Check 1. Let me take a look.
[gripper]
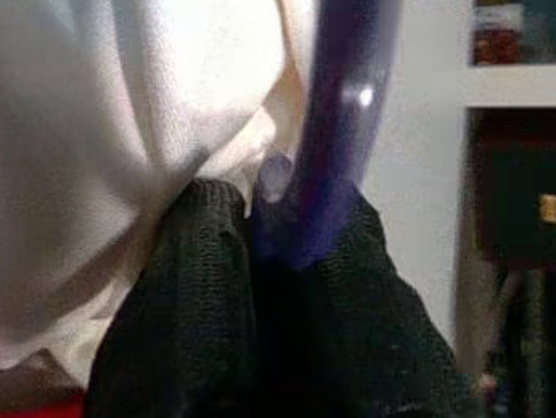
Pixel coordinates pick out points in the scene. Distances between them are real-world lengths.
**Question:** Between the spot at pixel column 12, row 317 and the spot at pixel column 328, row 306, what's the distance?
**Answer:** 4.8 centimeters

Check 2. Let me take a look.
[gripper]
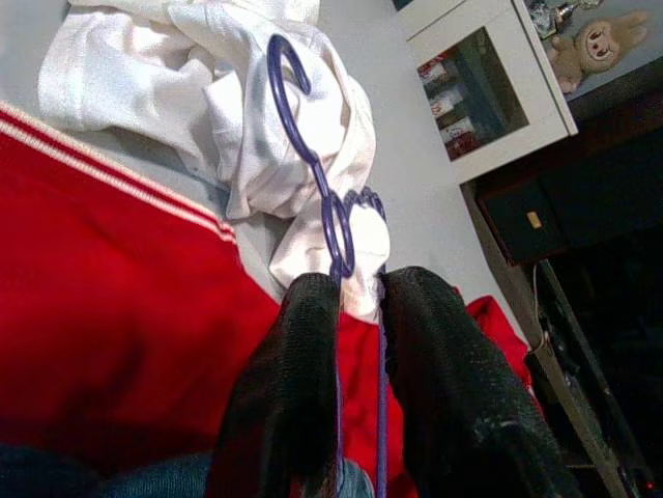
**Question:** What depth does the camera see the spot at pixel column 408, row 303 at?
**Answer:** Roughly 8.1 centimeters from the viewpoint.

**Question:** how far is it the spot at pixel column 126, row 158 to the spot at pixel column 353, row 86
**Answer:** It comes to 12.0 centimeters.

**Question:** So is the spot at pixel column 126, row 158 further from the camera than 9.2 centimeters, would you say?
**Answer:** Yes.

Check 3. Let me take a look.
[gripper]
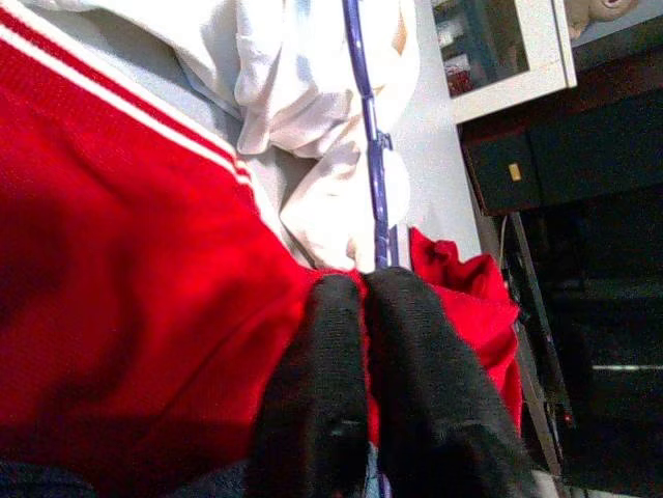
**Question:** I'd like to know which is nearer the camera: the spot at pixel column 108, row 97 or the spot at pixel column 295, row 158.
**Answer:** Should be the spot at pixel column 108, row 97.

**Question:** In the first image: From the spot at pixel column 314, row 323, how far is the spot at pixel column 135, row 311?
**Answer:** Best guess: 1.8 centimeters.

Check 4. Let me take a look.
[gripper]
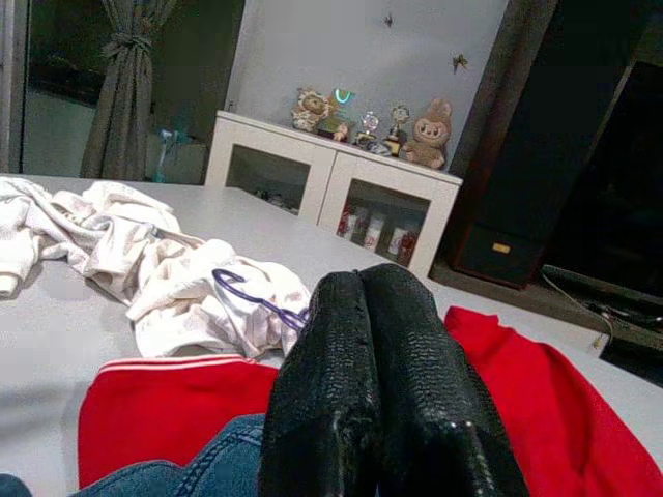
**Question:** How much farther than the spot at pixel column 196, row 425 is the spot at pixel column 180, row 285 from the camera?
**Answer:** I'd say 9.0 centimeters.

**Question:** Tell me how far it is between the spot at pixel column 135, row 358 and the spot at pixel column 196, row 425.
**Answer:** Around 7.2 centimeters, point to point.

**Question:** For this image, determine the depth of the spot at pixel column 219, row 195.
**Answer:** Maybe 97.8 centimeters.

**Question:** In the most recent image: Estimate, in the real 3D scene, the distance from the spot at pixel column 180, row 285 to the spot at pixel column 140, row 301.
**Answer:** They're about 3.9 centimeters apart.

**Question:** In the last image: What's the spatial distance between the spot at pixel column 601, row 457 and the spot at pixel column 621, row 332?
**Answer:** 110.1 centimeters or so.

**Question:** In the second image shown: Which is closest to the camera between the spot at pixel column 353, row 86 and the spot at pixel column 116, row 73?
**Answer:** The spot at pixel column 116, row 73 is nearer the lens.

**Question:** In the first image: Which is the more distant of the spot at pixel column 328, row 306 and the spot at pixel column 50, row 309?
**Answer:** I think the spot at pixel column 50, row 309.

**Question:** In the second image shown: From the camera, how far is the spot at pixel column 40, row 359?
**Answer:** The camera is 11.4 centimeters from the spot at pixel column 40, row 359.

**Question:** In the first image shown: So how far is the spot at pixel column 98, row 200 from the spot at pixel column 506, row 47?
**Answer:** My estimate is 102.7 centimeters.

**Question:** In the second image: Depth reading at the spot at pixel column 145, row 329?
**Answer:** Roughly 14.0 centimeters.

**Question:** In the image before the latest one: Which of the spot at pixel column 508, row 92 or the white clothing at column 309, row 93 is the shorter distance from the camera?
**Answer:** The white clothing at column 309, row 93 sits closer.

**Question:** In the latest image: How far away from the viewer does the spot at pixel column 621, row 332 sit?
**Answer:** Estimated at 123.8 centimeters.

